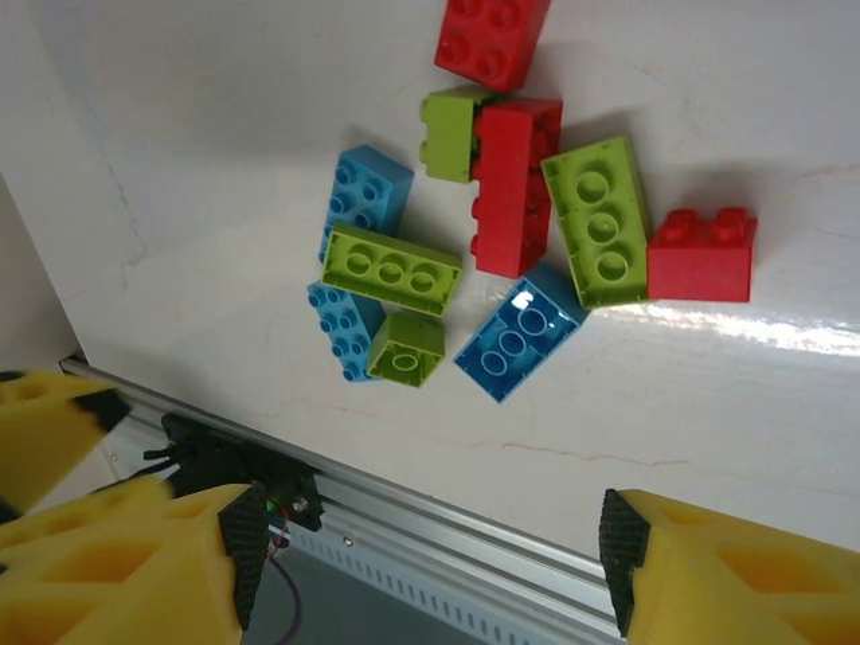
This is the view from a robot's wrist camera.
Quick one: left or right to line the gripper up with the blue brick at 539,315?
right

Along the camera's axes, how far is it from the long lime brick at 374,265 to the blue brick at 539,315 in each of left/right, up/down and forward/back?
right by 2.9 in, down by 1.0 in and back by 1.1 in

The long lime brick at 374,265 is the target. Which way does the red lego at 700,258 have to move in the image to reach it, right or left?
left

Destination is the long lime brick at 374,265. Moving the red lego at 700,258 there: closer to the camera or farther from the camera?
farther

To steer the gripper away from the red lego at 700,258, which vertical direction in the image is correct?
down

